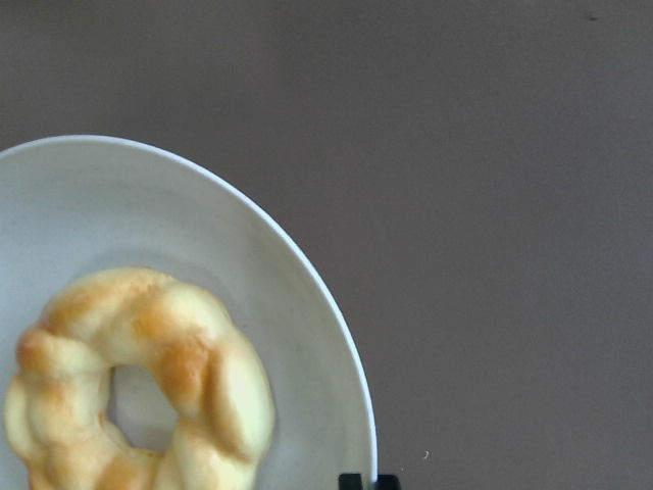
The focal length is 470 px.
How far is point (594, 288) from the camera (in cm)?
23.9
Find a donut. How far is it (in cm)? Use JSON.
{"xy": [126, 315], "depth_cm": 16.2}
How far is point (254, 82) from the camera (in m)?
0.291
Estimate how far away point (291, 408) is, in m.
0.181
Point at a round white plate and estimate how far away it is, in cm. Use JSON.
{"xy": [92, 203], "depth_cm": 18.6}
